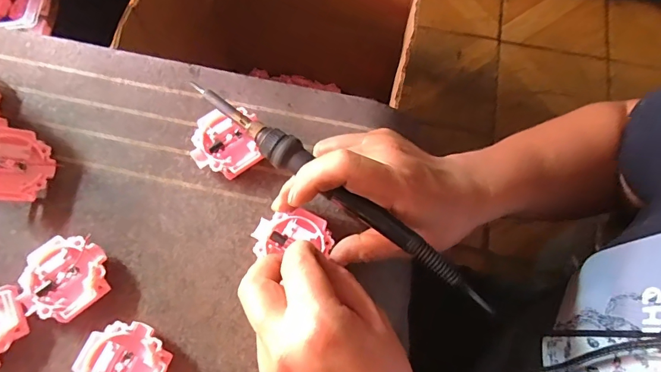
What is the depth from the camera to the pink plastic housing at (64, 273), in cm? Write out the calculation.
Opposite edges: (17, 281), (107, 281)
True size across the view ≈ 6.1 cm
Apparent size = 107 - 17 = 90 px
Focal length ≈ 420 px
Depth = focal length * true size / apparent size = 420 * 6.1 / 90 = 28.5 cm
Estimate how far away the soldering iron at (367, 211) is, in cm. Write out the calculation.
Opposite edges: (192, 84), (492, 312)
True size across the view ≈ 23.7 cm
Apparent size = sqrt((492 - 192)^2 + (312 - 84)^2) = 377 px
Depth = focal length * true size / apparent size = 420 * 23.7 / 377 = 26.4 cm
